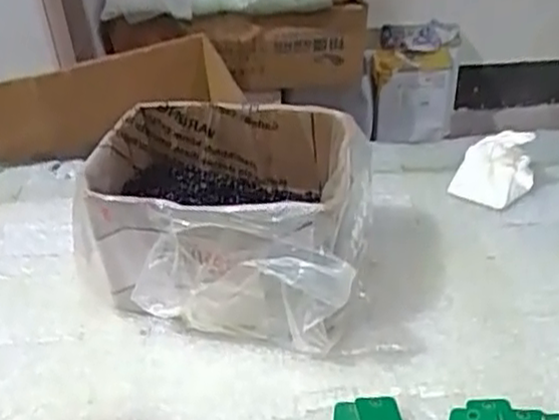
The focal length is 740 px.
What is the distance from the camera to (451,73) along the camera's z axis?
5.879 feet

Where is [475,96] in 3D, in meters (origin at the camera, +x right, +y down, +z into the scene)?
(0.536, -0.310, 2.068)

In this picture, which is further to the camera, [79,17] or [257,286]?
[79,17]

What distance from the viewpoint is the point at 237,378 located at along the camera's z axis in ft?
1.17

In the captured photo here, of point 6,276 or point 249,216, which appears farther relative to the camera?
point 6,276

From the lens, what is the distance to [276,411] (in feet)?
1.11

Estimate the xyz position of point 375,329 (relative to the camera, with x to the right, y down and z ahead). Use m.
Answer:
(0.048, 0.059, 0.373)

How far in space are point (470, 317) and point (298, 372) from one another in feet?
0.30

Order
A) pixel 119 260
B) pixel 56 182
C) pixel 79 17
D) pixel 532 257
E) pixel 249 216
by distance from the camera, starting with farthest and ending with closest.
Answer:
pixel 79 17
pixel 56 182
pixel 532 257
pixel 119 260
pixel 249 216

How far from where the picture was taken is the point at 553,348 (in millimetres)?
360

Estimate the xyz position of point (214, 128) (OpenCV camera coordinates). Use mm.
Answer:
(-36, -45, 403)

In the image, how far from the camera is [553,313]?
0.38m

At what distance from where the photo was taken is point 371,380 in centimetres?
34.9

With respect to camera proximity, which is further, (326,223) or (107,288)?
(107,288)

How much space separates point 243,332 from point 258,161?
0.312ft

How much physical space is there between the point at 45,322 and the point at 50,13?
0.93 meters

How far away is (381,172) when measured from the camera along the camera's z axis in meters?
0.49

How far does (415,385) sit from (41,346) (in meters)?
0.19

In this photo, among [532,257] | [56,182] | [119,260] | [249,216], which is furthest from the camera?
[56,182]

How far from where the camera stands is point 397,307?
1.262 feet

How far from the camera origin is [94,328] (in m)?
0.38

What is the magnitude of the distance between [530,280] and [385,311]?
3.09 inches

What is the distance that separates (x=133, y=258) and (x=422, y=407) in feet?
0.50
